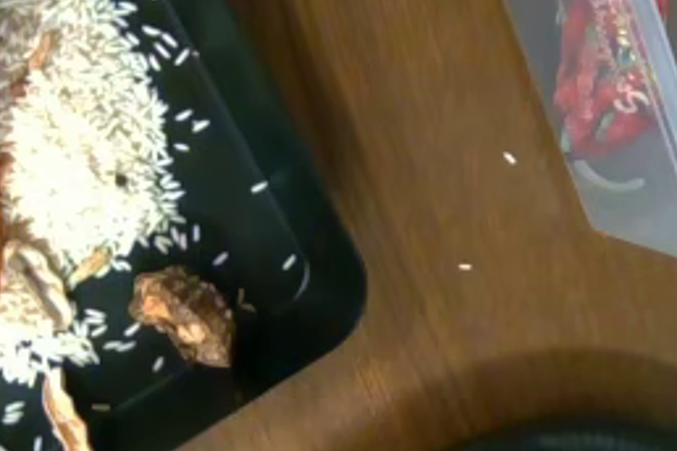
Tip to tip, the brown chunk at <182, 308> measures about 4 centimeters.
